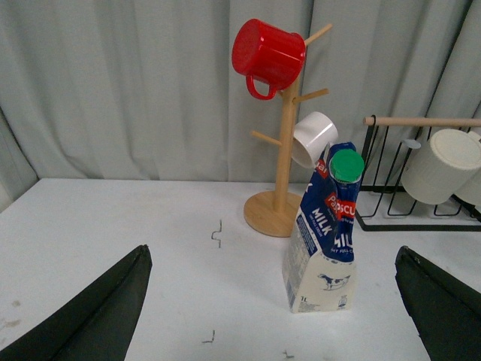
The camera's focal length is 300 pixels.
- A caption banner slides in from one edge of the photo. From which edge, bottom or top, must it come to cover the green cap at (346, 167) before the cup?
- Bottom.
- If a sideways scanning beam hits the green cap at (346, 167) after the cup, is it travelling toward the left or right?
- Right.
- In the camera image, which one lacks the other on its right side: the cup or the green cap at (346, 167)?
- The green cap.
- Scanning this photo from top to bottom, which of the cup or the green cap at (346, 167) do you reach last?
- The green cap.
